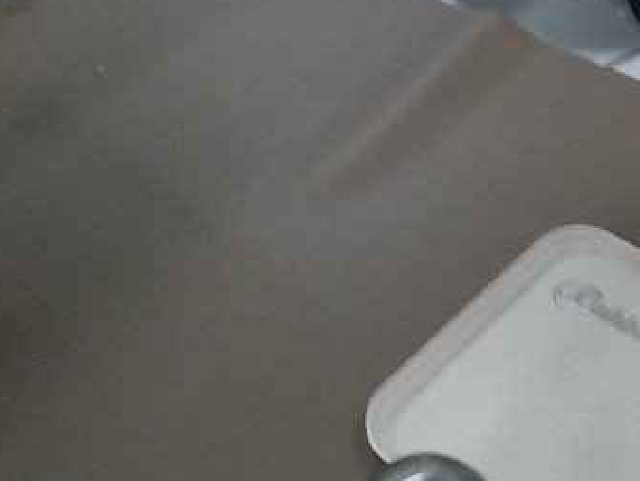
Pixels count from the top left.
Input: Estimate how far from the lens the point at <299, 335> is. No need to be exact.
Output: It's about 61 centimetres away.
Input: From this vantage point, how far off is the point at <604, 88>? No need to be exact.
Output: It's 71 centimetres away.
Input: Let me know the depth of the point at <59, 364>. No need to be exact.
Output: Maybe 65 centimetres.
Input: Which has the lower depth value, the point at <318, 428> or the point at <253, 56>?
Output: The closer one is the point at <318, 428>.
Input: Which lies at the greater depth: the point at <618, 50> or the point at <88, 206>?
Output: The farther one is the point at <618, 50>.
